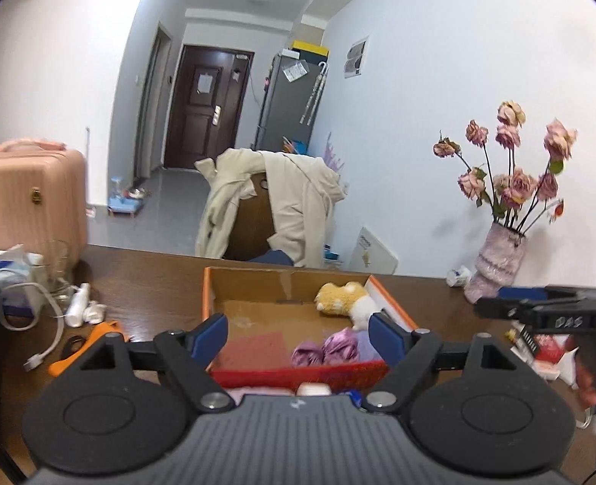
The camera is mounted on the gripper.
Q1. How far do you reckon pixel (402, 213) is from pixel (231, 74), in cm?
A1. 393.8 cm

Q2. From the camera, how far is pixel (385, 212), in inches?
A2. 56.6 in

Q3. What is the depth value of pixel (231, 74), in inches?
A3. 152.4 in

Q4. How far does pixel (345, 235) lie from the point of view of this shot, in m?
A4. 1.888 m

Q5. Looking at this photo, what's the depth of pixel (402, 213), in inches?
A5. 50.7 in

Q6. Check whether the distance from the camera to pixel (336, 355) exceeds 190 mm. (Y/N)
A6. Y

